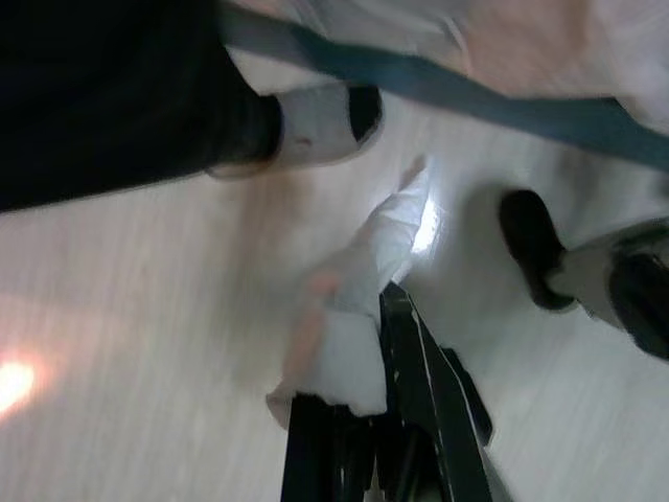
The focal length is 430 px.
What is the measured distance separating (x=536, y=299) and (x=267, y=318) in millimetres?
399

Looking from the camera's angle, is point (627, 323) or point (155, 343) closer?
point (627, 323)

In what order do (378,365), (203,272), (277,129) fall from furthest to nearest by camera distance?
1. (203,272)
2. (277,129)
3. (378,365)

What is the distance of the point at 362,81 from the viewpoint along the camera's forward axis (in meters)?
0.58

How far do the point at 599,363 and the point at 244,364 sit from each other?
0.57 meters

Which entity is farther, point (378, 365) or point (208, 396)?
point (208, 396)

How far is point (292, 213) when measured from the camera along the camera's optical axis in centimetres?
61.8

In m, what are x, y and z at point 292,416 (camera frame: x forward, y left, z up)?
(0.067, 0.007, -0.027)

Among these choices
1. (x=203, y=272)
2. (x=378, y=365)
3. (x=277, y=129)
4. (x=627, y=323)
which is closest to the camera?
(x=378, y=365)

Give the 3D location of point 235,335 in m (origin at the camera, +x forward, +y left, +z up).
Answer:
(0.649, 0.159, -0.132)

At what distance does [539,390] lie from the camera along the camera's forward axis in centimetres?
68.3

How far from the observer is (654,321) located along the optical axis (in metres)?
0.32

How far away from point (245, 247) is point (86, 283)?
9.60 inches

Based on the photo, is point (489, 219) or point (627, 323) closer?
point (627, 323)

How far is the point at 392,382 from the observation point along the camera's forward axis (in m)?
0.07

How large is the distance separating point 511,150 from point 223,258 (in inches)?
17.89

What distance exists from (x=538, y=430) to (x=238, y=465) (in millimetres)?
495

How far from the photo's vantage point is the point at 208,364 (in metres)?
0.65

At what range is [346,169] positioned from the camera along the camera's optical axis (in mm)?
609

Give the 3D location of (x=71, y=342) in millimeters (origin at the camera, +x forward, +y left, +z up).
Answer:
(637, 406, -142)

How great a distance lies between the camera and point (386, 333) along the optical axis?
0.08 meters

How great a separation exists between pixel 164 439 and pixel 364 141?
55.6cm

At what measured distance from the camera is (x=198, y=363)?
0.65 m
